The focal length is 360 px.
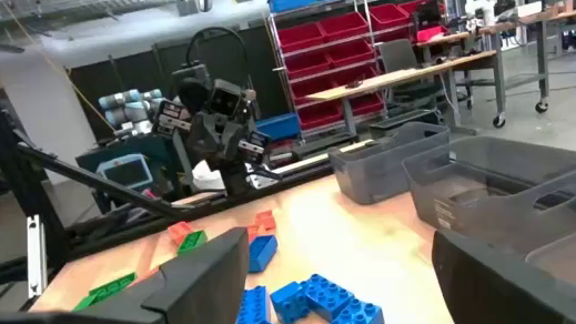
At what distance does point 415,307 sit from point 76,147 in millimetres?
5274

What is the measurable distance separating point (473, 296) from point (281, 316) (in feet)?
1.012

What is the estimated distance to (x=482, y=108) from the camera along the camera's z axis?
13.683 ft

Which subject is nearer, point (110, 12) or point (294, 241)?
point (294, 241)

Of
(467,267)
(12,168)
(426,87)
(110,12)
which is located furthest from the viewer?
(110,12)

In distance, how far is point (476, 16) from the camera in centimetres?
377.8

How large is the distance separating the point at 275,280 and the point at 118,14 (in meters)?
5.209

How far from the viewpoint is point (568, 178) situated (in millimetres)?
328

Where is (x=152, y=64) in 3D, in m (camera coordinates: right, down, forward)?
(-1.599, -1.147, 4.437)

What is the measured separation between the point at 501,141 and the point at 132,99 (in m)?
2.663

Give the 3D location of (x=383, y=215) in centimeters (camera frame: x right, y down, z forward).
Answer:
(14.5, 8.2, 53.6)

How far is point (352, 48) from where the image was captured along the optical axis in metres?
4.325

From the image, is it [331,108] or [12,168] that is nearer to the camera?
[12,168]

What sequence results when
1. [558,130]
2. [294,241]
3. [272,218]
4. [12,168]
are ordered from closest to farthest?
1. [294,241]
2. [272,218]
3. [12,168]
4. [558,130]

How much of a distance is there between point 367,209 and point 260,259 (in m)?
0.199

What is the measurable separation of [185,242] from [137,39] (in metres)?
4.813

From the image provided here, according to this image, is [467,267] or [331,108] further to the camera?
[331,108]

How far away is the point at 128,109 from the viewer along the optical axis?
103.69 inches

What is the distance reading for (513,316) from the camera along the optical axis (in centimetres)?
6.7

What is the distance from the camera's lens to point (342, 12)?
4349 millimetres

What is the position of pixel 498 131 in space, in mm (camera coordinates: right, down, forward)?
(2020, -293, 3324)

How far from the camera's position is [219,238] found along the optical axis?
9.3 cm

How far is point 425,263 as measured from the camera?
15.50 inches
